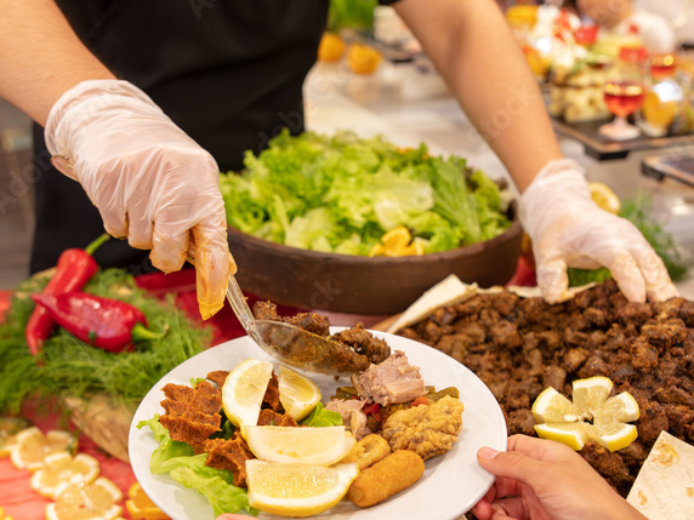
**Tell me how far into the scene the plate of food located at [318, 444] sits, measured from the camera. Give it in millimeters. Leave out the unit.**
683

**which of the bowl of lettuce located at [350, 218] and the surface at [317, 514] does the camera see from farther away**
bowl of lettuce located at [350, 218]

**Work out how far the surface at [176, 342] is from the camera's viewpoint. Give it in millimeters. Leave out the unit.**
933

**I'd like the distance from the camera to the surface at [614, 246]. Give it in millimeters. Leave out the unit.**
949

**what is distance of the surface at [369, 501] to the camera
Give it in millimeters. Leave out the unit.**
652

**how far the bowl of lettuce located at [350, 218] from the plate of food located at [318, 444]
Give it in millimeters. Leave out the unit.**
437

